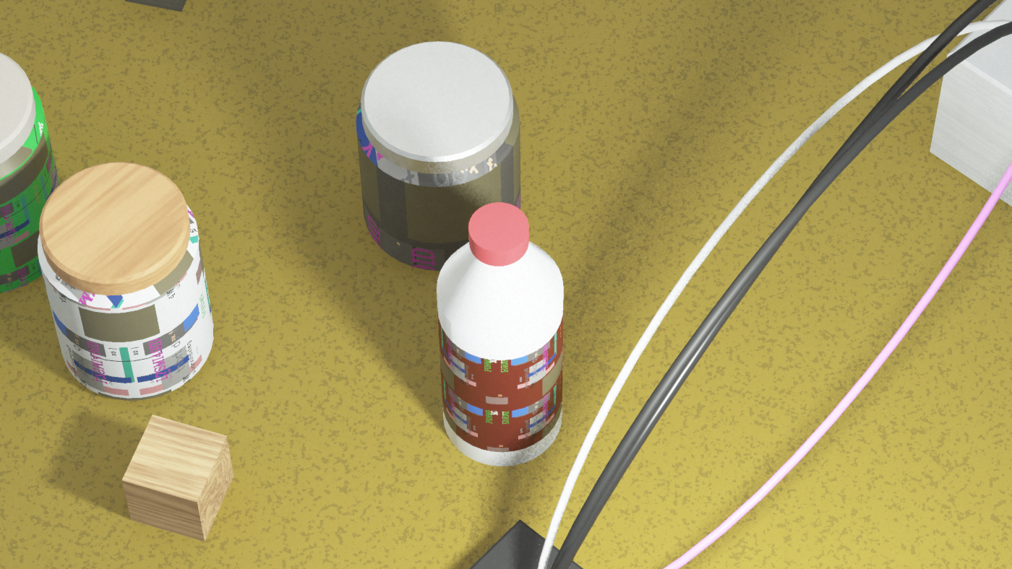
Is the spot at 846,225 nearer than 110 centimetres to the camera or not? Answer: No
camera to the block located at 178,477 distance pls Answer: 156 centimetres
Could you estimate how far the bottle located at 501,341 is from the camera? Answer: 151 centimetres
What's the range from the camera to the jar located at 435,149? Answer: 160 centimetres
Is the spot at 138,215 less than 75 centimetres from the camera? Answer: No
In this picture, how far from the camera is the spot at 478,440? Answer: 159 centimetres
